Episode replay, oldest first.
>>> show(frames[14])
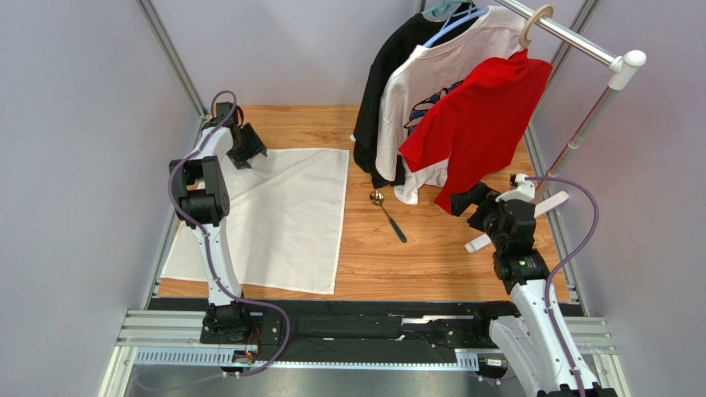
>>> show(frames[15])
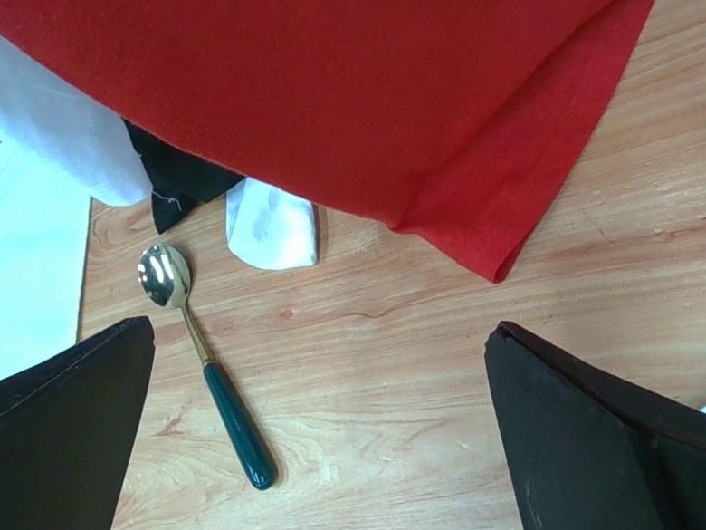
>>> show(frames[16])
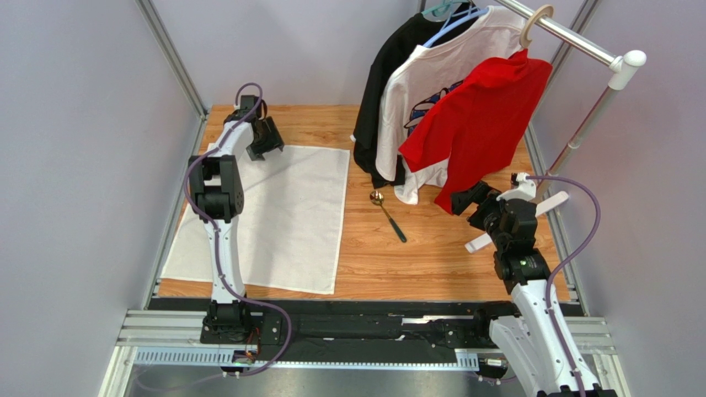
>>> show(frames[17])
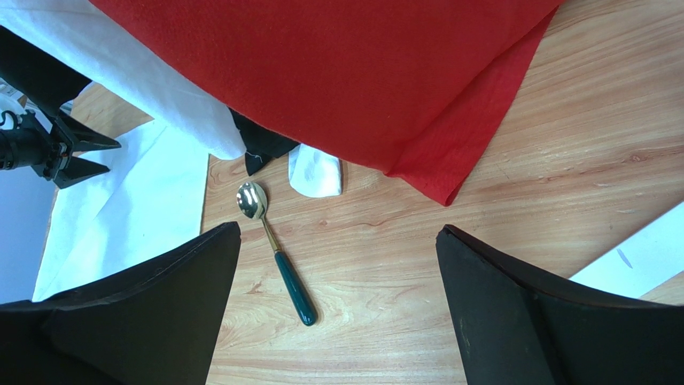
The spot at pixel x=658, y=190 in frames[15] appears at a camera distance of 27.6 cm.
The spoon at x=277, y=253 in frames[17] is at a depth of 37.5 cm.
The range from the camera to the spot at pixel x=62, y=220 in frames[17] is 69.0 cm.
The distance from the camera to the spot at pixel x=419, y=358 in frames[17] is 28.1 cm.
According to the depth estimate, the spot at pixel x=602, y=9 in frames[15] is 28.2 cm from the camera.
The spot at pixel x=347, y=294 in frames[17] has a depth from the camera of 32.8 cm.
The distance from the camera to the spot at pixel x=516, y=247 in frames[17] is 26.4 cm.
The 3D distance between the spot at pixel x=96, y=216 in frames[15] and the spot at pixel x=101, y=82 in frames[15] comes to 35.0 cm.
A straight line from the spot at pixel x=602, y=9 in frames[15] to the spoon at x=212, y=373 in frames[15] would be 29.0 cm long.
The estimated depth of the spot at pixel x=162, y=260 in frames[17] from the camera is 10.0 cm.
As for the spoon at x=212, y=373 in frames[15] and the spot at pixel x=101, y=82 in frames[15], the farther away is the spoon at x=212, y=373 in frames[15].
